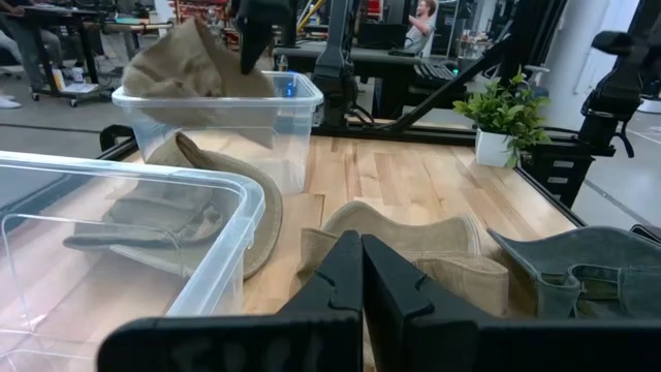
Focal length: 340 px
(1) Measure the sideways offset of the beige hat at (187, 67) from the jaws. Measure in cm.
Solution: left 20.1
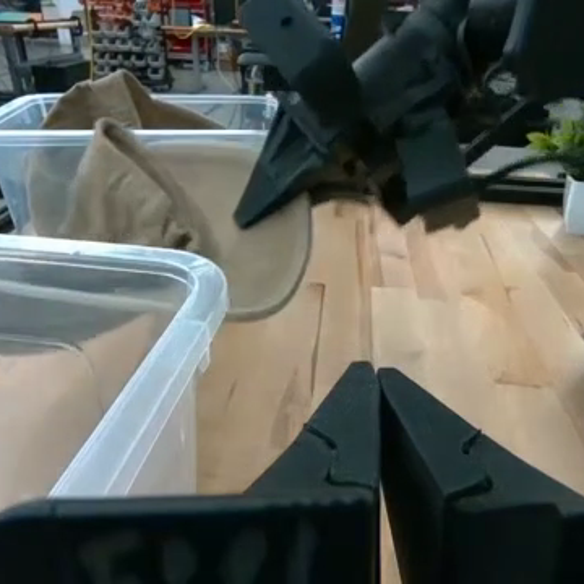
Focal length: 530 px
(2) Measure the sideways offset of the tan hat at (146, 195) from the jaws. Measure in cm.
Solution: left 13.2
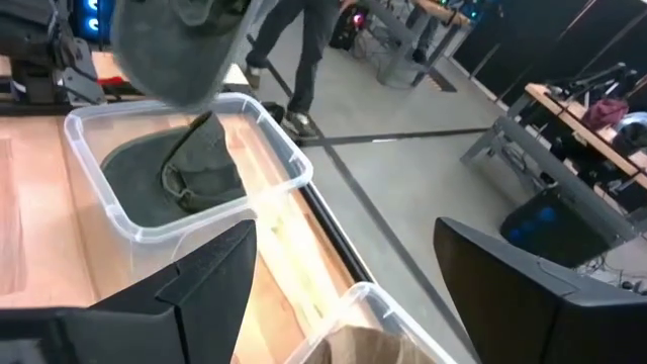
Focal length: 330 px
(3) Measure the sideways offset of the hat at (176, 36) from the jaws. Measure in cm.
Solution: left 13.6
